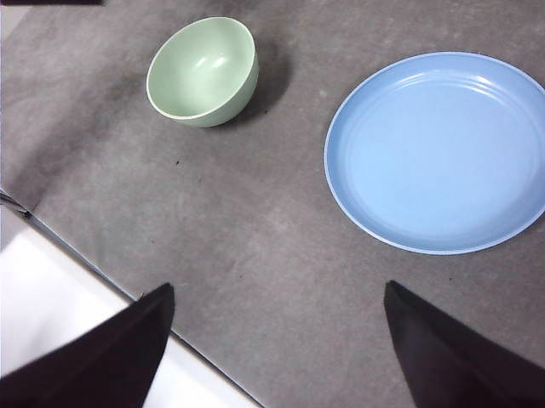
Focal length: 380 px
**Question:** Along the image's horizontal axis, which side of the green bowl at <203, 71> do the jaws fall on?
**Answer:** Right.

**Question:** For the blue plate at <434, 156> to end up at the green bowl at <203, 71>, does it shift right or left?
**Answer:** Left.

**Question:** Approaching the green bowl at <203, 71>: gripper up or down in frame?
**Answer:** Up.

**Question:** Which way, up or down in the image, would the green bowl at <203, 71> have to slide to end up at the blue plate at <434, 156>?
**Answer:** Down.

**Question:** Is advancing the gripper 50 centimeters too little to take its fingertips up to the blue plate at <434, 156>? (Y/N)
**Answer:** N.

